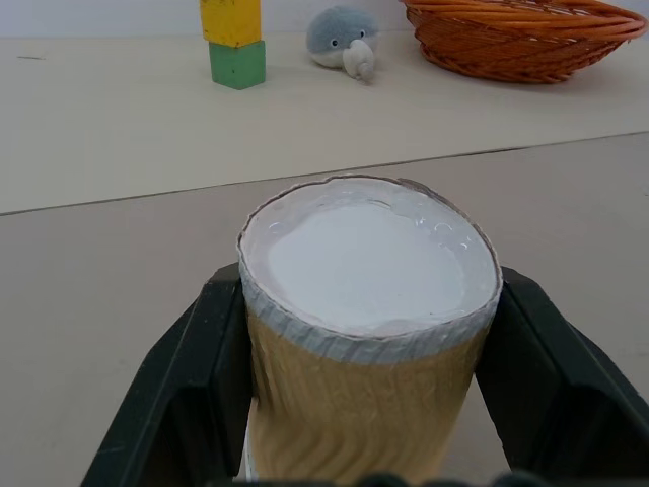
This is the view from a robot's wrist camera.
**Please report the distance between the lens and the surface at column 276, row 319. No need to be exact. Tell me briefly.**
66 millimeters from the camera.

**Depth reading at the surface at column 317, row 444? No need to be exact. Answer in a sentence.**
The depth is 73 millimeters.

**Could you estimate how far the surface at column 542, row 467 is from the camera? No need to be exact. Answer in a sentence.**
The depth is 65 millimeters.

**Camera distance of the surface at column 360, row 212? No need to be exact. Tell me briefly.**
Maybe 90 millimeters.

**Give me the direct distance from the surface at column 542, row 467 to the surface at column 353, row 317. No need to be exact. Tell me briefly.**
About 40 millimeters, straight-line.

